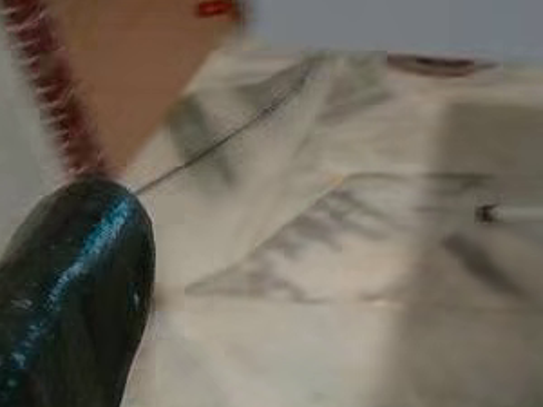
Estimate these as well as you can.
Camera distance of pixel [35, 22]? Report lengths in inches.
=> About 32.3 in.
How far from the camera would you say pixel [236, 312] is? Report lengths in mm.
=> It's about 1108 mm away.
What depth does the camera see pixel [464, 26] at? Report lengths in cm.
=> Close to 29.3 cm.
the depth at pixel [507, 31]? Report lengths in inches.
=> I'd estimate 11.3 in.
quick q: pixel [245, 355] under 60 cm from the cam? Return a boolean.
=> False
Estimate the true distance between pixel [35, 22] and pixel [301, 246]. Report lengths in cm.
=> It's about 54.8 cm.
